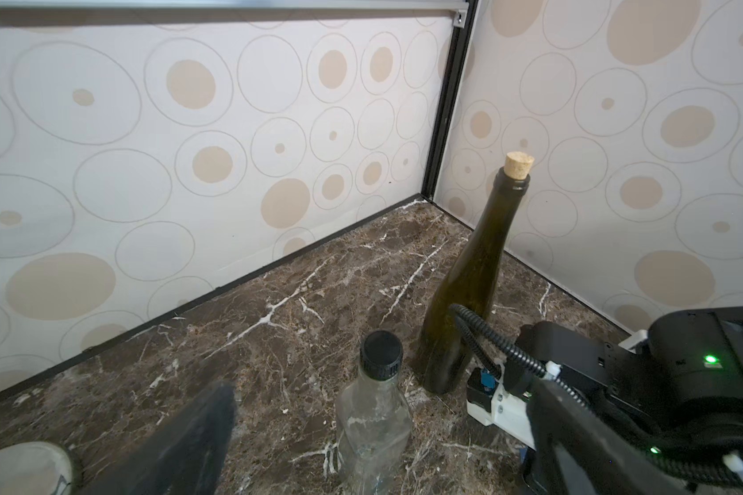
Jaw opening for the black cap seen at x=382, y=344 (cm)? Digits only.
2.7
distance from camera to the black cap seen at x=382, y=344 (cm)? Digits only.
19.5
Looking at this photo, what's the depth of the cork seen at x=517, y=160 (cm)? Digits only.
25.0
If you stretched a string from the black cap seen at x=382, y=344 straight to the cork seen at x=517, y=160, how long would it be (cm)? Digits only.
17.8
